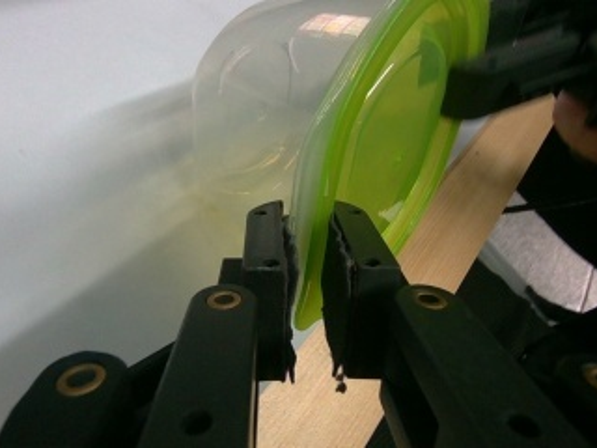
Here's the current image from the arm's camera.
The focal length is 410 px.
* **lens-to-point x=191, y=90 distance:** 18.0 centimetres.
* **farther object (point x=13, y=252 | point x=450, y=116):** Point x=450, y=116.
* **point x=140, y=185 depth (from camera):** 14.8 centimetres.
